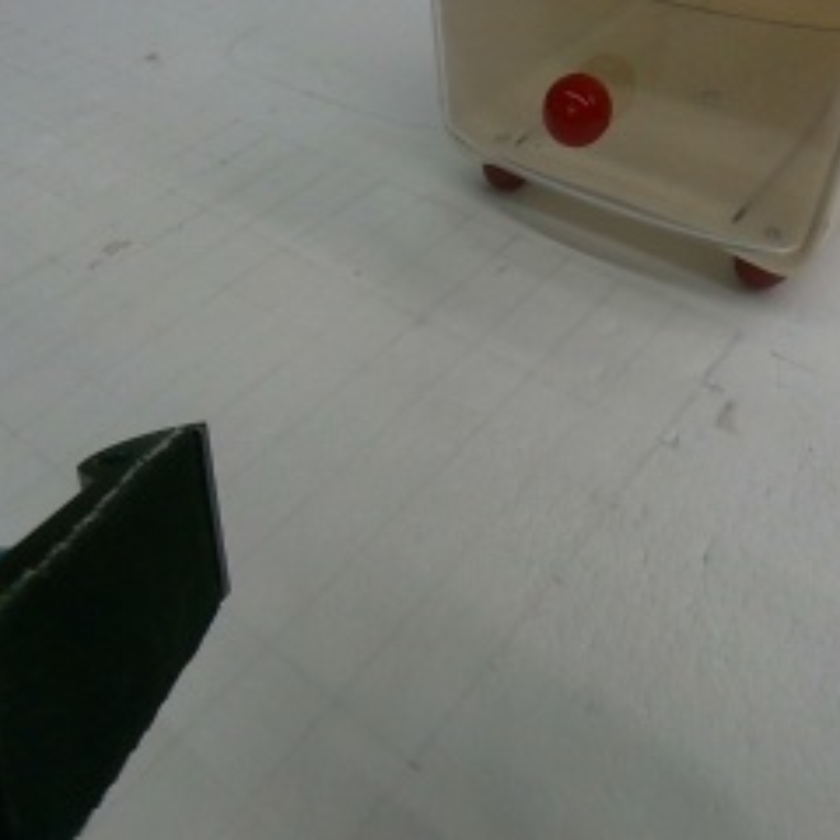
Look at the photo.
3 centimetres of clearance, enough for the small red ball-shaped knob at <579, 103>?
yes

